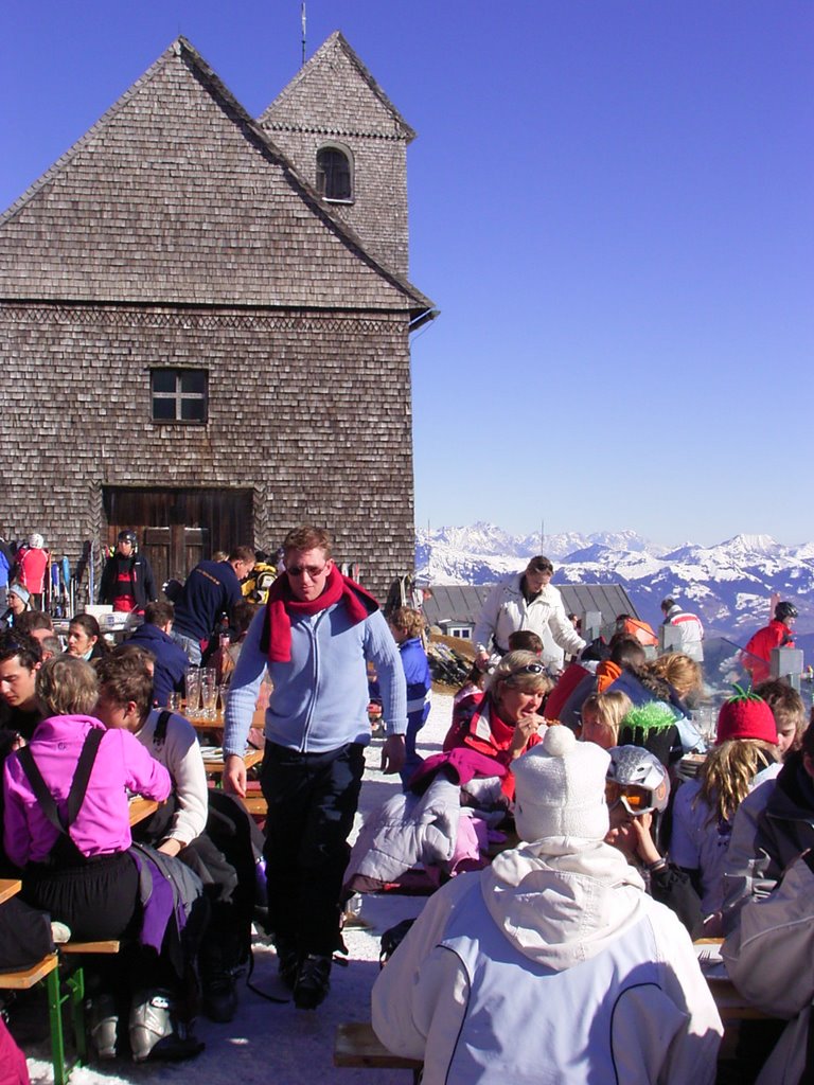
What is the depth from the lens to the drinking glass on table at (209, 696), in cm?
722.7
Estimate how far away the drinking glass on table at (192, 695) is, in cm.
718.0
